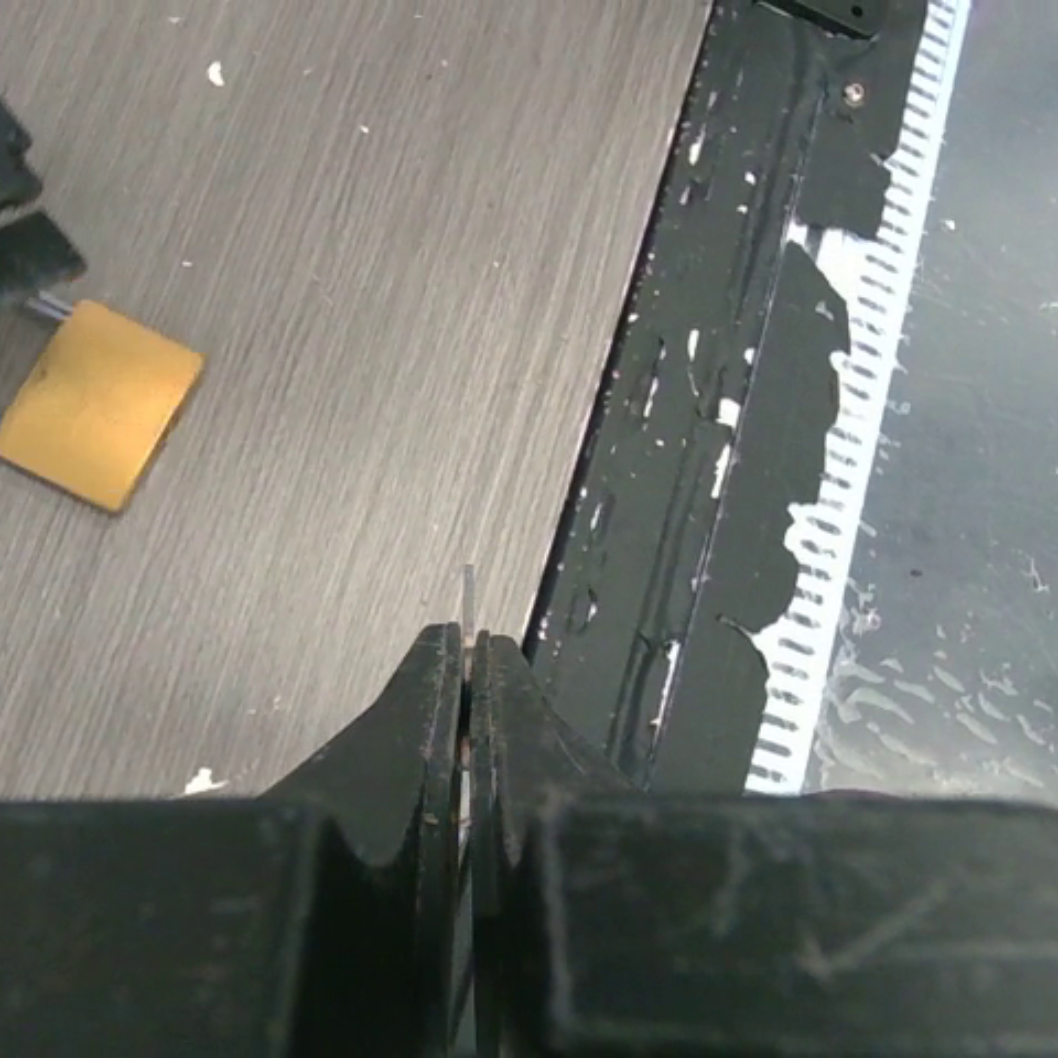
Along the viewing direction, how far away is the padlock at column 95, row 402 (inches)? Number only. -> 13.2
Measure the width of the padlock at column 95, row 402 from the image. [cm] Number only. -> 5.0
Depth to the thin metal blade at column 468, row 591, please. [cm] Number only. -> 37.8
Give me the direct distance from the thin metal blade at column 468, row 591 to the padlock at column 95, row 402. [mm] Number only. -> 154
